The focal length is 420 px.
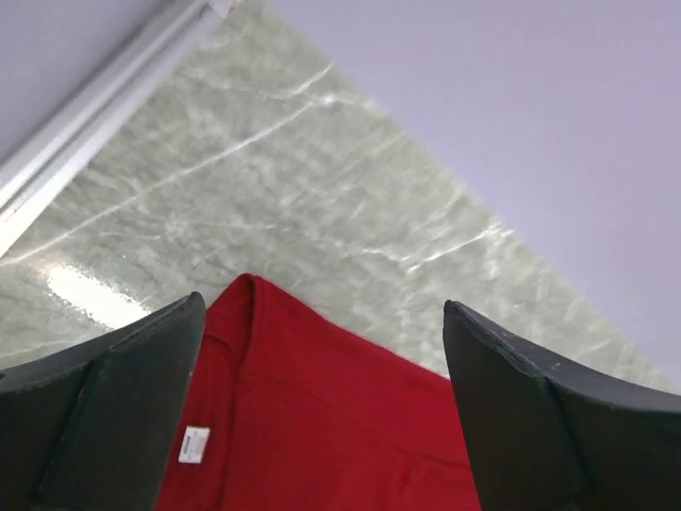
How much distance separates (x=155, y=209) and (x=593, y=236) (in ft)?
1.727

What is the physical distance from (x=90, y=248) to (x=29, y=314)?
63 millimetres

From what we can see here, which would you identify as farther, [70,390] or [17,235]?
[17,235]

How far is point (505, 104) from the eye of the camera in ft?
1.438

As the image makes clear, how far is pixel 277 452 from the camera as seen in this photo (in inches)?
14.34

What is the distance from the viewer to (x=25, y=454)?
0.216 feet

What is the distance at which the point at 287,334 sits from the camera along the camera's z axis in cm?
38.5

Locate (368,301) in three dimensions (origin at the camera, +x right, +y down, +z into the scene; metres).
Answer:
(0.032, 0.047, 0.448)

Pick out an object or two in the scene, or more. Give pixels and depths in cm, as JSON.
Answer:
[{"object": "shirt", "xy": [319, 427], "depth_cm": 38.9}]

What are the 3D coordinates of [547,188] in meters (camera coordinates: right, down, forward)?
(0.257, -0.085, 0.510)

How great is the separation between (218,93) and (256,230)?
0.140 m

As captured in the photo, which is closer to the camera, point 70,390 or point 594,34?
point 70,390

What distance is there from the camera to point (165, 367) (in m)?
0.116

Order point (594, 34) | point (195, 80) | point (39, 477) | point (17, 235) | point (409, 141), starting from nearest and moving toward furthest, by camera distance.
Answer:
1. point (39, 477)
2. point (17, 235)
3. point (594, 34)
4. point (195, 80)
5. point (409, 141)

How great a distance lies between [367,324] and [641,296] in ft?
1.441

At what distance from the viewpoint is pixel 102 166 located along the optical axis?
34.0cm

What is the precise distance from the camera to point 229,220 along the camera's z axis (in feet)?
1.270

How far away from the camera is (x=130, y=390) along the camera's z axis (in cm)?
9.8
